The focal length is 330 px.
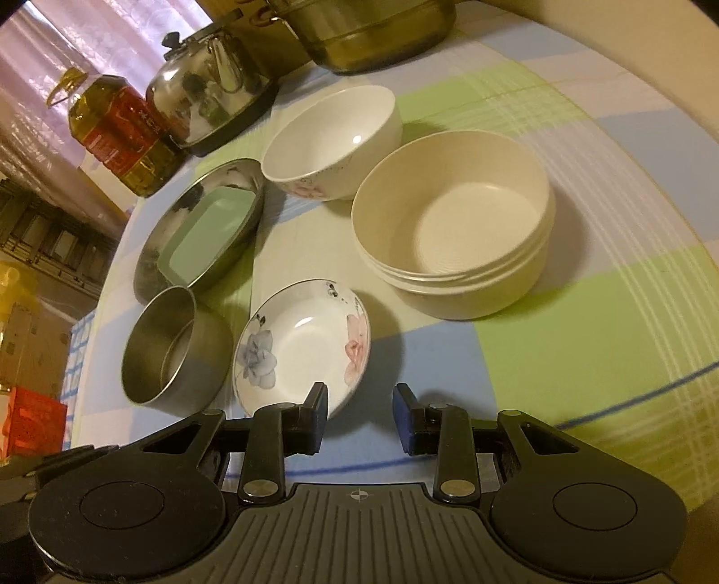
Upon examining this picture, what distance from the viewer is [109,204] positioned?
165.1cm

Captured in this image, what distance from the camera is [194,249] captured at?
37.9 cm

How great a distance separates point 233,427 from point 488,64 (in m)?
0.440

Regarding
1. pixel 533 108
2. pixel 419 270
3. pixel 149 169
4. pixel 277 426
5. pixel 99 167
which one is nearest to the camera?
pixel 277 426

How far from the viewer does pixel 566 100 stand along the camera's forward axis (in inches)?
8.97

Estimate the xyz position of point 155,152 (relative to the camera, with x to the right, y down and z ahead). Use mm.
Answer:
(-402, -315, 527)

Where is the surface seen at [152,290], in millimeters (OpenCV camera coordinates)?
(-245, -24, 348)

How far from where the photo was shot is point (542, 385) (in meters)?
0.154

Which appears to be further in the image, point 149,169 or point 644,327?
point 149,169

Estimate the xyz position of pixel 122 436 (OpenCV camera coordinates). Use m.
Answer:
(-0.266, 0.143, 0.293)

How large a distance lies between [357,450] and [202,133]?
574 mm

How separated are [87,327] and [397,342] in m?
1.612

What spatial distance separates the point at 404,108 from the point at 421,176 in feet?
0.546

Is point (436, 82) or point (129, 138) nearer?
point (436, 82)

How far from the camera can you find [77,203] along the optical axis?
61.36 inches

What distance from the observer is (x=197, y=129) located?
19.21 inches

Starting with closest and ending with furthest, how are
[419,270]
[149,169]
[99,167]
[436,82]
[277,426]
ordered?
[277,426] → [419,270] → [436,82] → [149,169] → [99,167]

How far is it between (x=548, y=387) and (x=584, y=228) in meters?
0.107

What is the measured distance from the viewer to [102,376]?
0.368 metres

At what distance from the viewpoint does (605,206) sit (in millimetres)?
174

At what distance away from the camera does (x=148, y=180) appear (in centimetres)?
55.4

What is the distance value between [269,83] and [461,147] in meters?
0.490

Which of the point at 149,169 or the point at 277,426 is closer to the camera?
the point at 277,426
